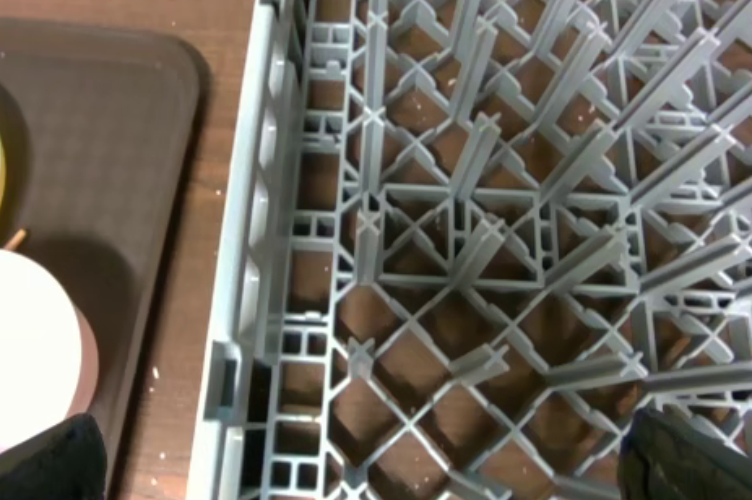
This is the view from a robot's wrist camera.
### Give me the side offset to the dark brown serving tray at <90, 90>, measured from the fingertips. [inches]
The left/right gap between the gripper fingers and the dark brown serving tray at <90, 90> measures 7.0 inches left.

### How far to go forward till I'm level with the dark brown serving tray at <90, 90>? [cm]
The remaining forward travel before the fingers are even with the dark brown serving tray at <90, 90> is 29.1 centimeters.

